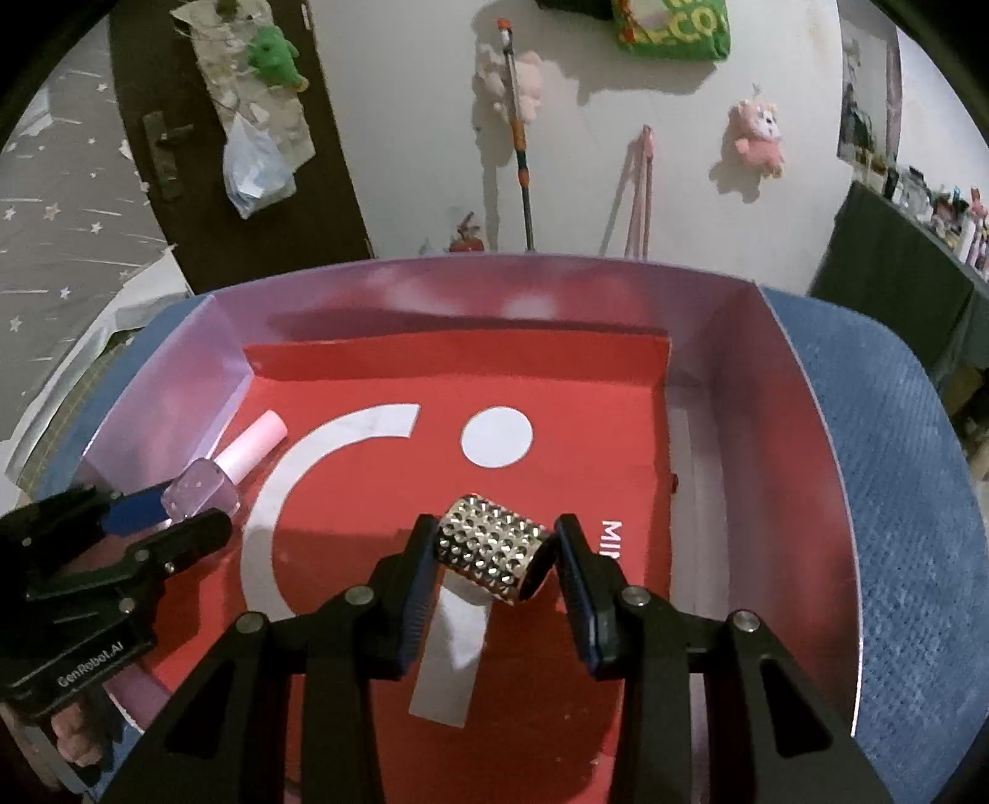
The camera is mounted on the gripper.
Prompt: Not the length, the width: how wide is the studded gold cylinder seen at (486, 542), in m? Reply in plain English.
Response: Width-wise, the studded gold cylinder seen at (486, 542) comes in at 0.024 m.

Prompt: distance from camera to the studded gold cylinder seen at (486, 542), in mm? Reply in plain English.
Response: Relative to the camera, the studded gold cylinder seen at (486, 542) sits at a depth of 103 mm.

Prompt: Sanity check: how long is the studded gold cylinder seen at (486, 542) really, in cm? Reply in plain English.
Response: At its longest, the studded gold cylinder seen at (486, 542) measures roughly 3.6 cm.

